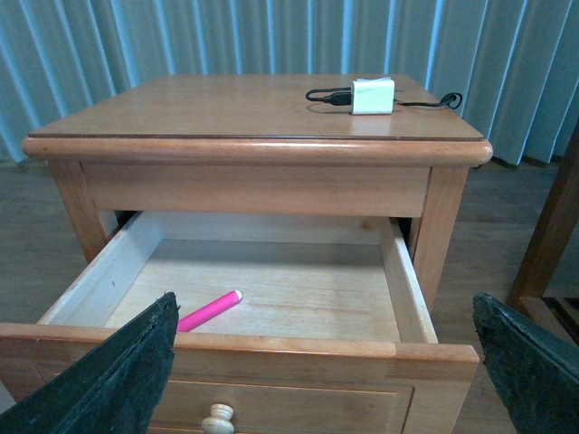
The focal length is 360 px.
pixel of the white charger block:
(373, 96)
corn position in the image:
corn not visible
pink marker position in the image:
(209, 311)
